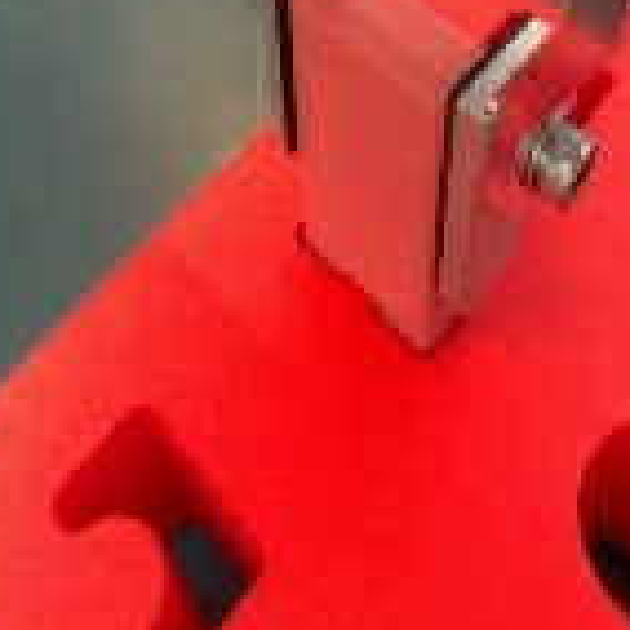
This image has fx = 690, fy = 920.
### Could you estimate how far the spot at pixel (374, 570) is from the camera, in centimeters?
13.3 centimeters

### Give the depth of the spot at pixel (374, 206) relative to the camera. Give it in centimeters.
13.7 centimeters

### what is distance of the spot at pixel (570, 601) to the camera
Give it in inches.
5.0 inches

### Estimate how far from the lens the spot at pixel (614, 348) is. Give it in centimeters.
15.0 centimeters

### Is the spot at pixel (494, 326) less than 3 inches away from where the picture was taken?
no

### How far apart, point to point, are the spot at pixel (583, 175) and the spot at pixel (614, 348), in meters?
0.052 meters

